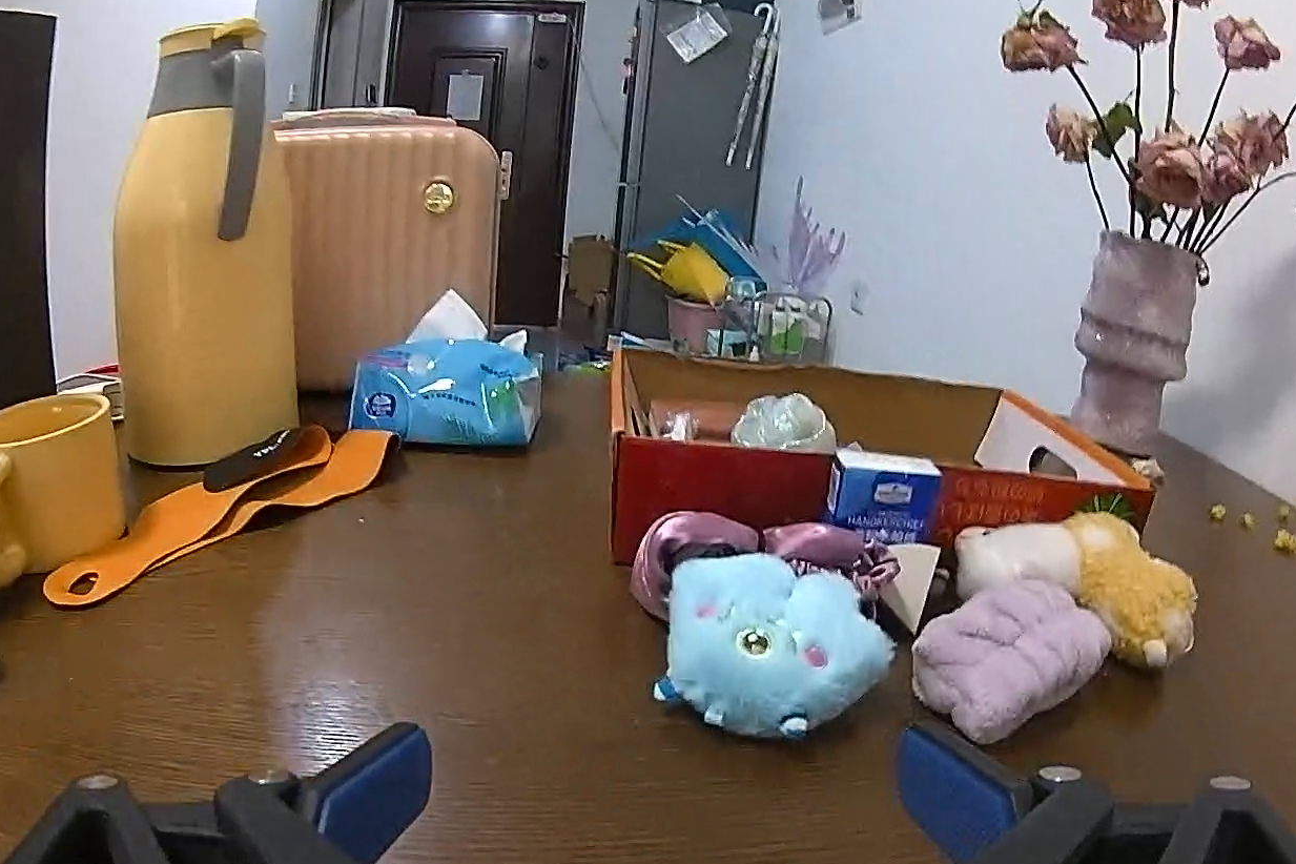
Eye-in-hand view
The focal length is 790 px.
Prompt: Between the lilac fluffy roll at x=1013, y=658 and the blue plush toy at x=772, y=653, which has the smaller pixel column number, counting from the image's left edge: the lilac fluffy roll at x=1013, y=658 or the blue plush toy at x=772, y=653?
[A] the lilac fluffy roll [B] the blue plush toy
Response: [B] the blue plush toy

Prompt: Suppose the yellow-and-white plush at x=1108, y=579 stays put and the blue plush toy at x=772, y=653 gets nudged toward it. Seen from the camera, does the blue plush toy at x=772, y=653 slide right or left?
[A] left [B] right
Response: [B] right

